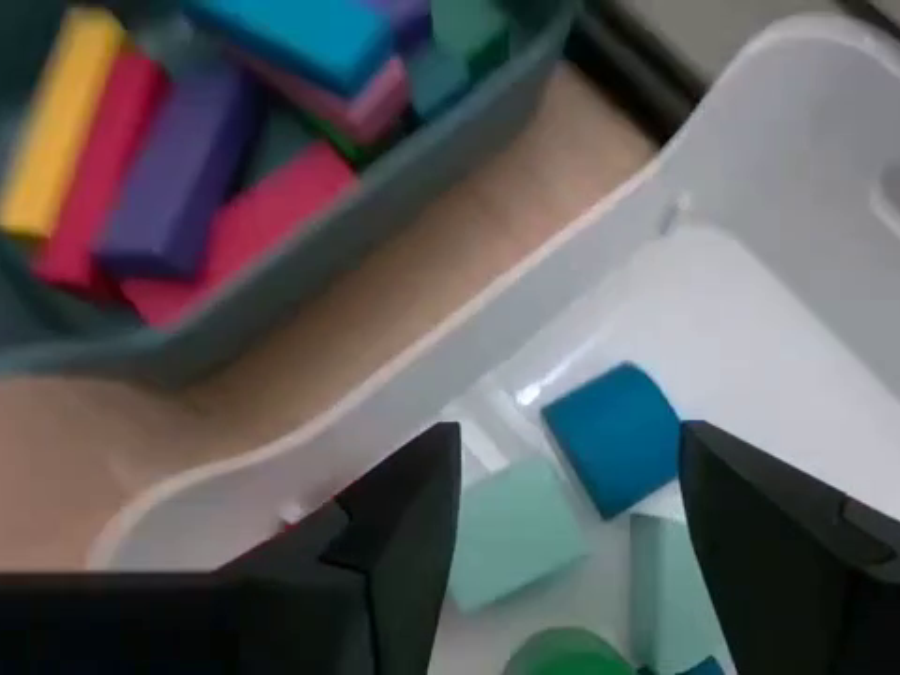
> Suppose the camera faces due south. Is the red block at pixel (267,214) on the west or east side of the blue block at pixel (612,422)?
East
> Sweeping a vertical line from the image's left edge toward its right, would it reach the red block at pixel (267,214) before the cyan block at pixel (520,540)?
Yes
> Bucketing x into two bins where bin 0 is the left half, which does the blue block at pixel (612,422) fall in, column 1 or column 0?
Column 1
